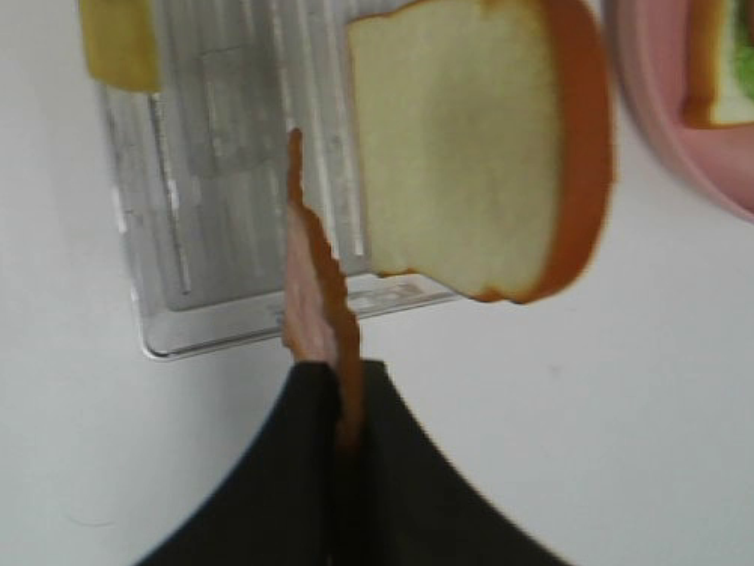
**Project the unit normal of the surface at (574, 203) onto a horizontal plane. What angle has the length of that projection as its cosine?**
78°

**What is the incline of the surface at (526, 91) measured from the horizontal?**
76°

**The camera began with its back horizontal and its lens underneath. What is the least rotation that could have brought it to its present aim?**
18°

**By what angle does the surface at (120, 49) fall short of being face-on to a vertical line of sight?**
74°

